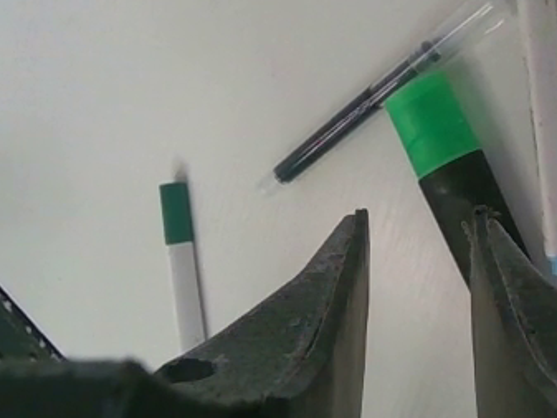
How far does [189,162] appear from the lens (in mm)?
371

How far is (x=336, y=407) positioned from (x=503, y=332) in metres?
0.022

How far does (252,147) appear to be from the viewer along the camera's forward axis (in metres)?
0.335

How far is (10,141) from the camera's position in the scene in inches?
20.08

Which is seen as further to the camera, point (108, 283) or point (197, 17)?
point (108, 283)

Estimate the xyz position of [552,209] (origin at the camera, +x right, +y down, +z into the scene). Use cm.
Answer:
(8.9, 0.1, 22.2)

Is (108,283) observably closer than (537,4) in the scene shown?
No

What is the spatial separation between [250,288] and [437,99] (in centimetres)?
14.6

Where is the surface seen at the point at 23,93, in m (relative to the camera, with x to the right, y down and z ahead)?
(-0.158, -0.075, 0.490)

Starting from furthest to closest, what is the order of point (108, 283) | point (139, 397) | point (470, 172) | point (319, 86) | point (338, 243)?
point (108, 283) > point (319, 86) > point (470, 172) > point (338, 243) > point (139, 397)

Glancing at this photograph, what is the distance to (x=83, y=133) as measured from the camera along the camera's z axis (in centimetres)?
44.2

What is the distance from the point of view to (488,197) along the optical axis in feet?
0.769

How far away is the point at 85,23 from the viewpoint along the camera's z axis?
1.399 feet

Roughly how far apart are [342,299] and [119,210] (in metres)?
0.335

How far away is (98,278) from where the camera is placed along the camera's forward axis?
448 mm

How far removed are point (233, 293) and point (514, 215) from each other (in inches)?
6.34

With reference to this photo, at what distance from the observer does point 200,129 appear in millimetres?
361

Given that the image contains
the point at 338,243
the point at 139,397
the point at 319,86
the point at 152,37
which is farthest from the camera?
the point at 152,37

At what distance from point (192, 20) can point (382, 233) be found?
0.149 metres

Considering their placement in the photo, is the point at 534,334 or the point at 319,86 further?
the point at 319,86

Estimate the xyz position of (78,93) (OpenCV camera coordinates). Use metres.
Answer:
(-0.113, -0.068, 0.441)

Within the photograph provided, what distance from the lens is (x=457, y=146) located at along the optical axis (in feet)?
0.782
